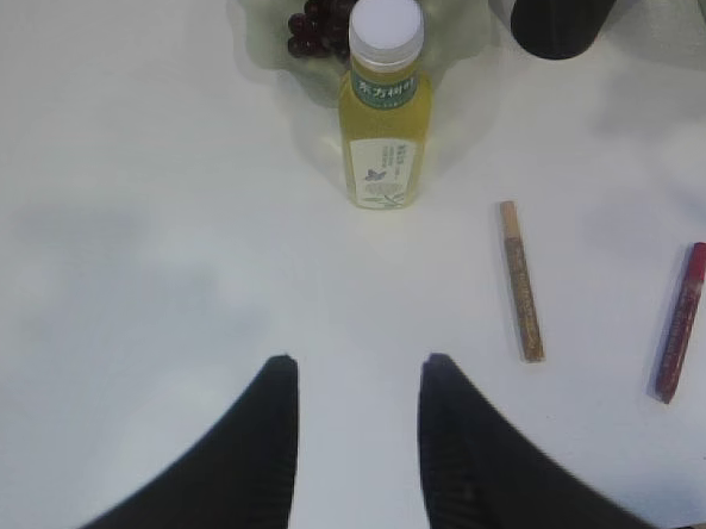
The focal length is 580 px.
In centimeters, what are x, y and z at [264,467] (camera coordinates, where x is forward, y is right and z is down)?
(8.6, -1.3, 2.9)

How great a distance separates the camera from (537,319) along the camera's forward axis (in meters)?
0.460

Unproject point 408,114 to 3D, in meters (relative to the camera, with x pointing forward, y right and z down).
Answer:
(0.363, 0.035, -0.093)

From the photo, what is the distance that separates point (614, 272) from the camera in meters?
0.471

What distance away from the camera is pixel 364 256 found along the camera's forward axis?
481mm

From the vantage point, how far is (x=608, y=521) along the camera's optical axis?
6.7 cm

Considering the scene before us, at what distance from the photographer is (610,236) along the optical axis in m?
0.479

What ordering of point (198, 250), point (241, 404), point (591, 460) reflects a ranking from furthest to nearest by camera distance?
point (198, 250)
point (591, 460)
point (241, 404)

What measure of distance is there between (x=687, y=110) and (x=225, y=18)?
42.5 cm

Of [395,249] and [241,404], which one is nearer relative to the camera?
[241,404]

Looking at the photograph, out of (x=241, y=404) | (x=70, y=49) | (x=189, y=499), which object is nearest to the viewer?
(x=189, y=499)

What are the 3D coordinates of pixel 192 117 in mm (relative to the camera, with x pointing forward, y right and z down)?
(523, -145, -133)

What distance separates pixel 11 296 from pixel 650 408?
1.661 feet

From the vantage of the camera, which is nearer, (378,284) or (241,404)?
(241,404)

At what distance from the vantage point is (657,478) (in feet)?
1.405

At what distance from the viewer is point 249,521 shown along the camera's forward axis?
7.4cm

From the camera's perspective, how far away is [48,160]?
516 mm

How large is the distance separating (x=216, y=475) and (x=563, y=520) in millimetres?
42

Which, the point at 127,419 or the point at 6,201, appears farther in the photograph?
the point at 6,201

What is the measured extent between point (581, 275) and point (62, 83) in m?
0.488

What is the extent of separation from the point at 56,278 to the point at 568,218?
0.424 metres

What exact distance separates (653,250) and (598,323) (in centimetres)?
7.7

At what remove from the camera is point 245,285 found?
477mm
